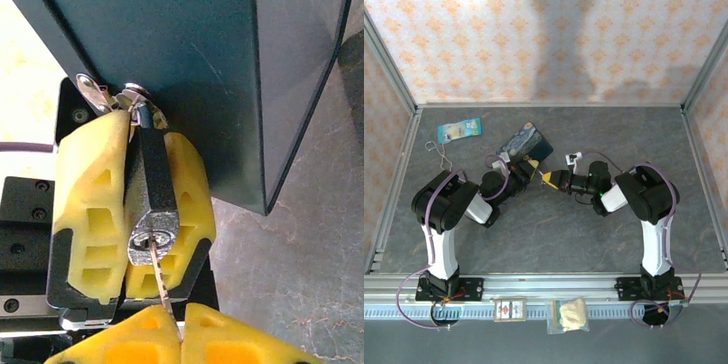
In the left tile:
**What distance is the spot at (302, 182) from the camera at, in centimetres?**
22.9 cm

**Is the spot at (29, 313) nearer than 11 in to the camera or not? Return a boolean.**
true

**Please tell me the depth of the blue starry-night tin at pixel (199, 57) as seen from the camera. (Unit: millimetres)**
87 mm

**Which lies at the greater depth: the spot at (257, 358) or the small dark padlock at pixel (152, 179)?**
the small dark padlock at pixel (152, 179)

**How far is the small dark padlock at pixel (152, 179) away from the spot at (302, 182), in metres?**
0.164 m

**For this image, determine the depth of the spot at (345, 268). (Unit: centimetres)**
17.0 cm

